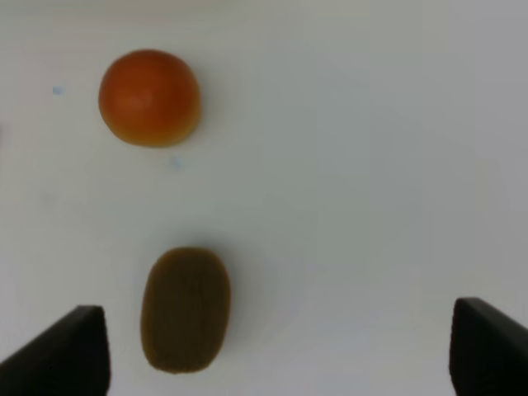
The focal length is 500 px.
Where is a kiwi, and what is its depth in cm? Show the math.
Pixel: (187, 290)
Edge pixels: (178, 373), (193, 247)
Size in pixels = √((193 − 178)² + (373 − 247)²) = 127 px
True size ≈ 7.4 cm
Distance from the camera = focal length × true size / size in pixels = 500 × 7.4 / 127 = 29.1 cm
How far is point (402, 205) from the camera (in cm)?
36.0
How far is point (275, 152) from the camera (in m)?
0.362
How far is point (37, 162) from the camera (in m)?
0.354
